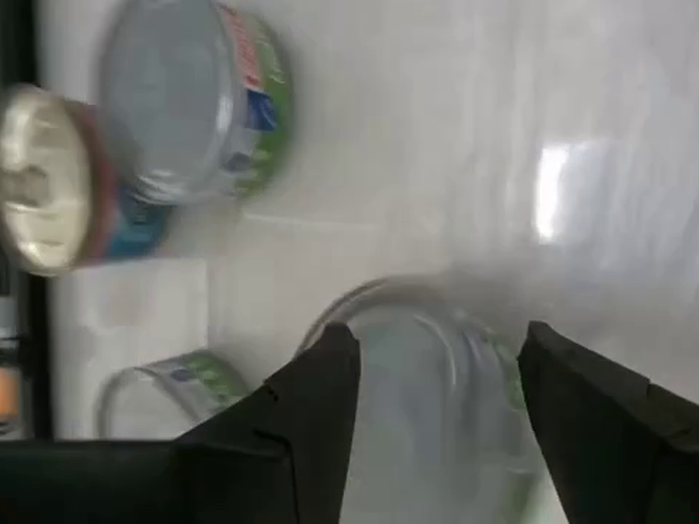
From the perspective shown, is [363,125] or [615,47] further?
[363,125]

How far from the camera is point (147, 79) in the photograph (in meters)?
0.197

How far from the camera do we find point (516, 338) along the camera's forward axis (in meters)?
0.150

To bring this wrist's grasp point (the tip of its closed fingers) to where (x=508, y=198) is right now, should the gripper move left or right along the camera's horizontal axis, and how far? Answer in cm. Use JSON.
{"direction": "right", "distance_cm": 3.1}

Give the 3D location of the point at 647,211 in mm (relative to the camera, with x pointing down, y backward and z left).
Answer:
(-14, -126, -84)

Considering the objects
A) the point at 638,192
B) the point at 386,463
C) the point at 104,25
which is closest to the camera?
the point at 638,192

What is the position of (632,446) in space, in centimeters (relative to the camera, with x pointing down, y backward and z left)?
(2.5, -6.0, -3.8)

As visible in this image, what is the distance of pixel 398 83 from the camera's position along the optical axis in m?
0.168

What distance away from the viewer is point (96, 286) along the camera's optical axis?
29.6cm

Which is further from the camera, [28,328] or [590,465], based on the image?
[28,328]

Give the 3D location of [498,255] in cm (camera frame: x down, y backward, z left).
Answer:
(-0.2, -15.2, -4.9)

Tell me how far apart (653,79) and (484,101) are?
0.049 m

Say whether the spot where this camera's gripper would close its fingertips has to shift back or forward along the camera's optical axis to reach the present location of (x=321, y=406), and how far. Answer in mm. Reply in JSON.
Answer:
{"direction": "back", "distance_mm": 37}

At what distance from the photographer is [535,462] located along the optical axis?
0.143 m

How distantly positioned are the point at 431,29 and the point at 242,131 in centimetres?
7.6

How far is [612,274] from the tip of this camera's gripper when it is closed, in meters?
0.064

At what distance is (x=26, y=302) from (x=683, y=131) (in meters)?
0.369

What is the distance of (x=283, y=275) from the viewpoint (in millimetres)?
208

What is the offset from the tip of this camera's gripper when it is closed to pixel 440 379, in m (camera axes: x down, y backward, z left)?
(0.017, -0.040, -0.008)

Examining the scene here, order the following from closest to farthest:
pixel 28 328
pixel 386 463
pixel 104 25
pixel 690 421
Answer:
1. pixel 690 421
2. pixel 386 463
3. pixel 104 25
4. pixel 28 328

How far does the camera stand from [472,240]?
15.7cm

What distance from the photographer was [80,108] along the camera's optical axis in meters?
0.221

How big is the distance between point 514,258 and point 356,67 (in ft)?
0.304

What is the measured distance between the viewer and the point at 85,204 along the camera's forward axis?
0.704 feet

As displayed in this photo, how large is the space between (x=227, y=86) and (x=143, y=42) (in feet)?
0.169

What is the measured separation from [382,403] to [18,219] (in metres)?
0.209

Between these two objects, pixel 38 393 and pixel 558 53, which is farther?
pixel 38 393
